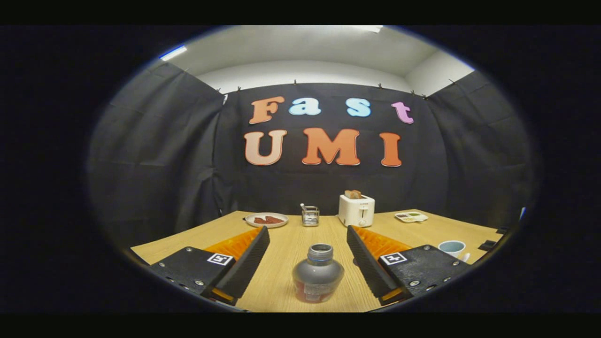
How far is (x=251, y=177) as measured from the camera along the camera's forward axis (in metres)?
0.86

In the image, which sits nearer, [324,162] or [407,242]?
[407,242]

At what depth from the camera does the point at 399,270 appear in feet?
0.18

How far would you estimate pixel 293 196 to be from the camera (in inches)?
32.68

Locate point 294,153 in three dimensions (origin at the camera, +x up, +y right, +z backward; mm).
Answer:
(134, -53, -826)

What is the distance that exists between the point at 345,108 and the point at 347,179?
473 millimetres

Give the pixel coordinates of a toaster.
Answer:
[356,210]

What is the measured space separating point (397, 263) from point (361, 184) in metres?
0.78

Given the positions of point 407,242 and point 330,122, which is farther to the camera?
point 330,122

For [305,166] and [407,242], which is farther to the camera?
[305,166]

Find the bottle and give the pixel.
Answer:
(317,275)

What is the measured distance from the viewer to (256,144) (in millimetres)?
849

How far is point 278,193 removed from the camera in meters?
0.84

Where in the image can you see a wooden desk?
(290,244)

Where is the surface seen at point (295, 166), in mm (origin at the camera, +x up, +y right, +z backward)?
(54, -45, -826)

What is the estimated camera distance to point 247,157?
2.806 feet

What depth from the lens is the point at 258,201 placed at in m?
0.85

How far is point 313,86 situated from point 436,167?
1013 millimetres

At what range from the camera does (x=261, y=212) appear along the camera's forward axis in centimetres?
85.0

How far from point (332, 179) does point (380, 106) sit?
60.4 centimetres
